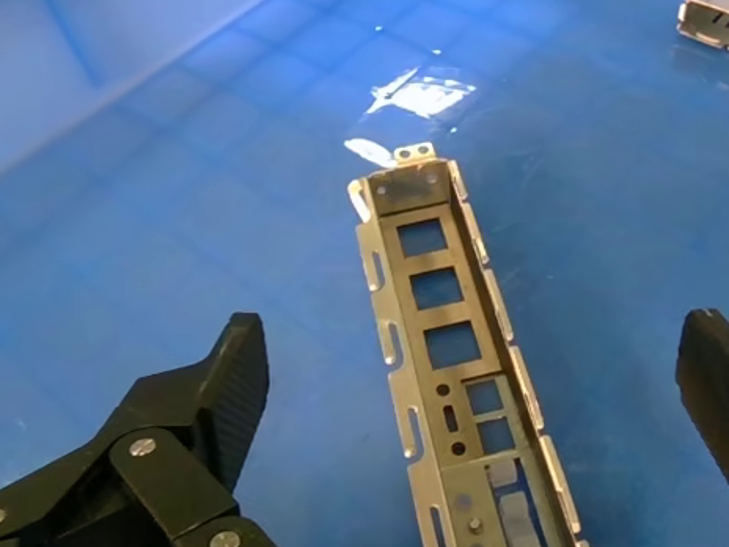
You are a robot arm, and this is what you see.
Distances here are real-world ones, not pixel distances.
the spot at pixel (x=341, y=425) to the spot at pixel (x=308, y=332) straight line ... 3 cm
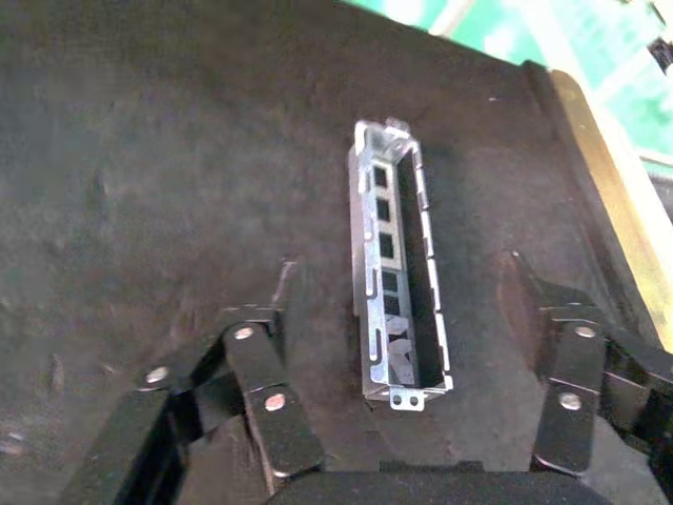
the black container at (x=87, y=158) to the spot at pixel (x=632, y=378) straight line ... 18 cm
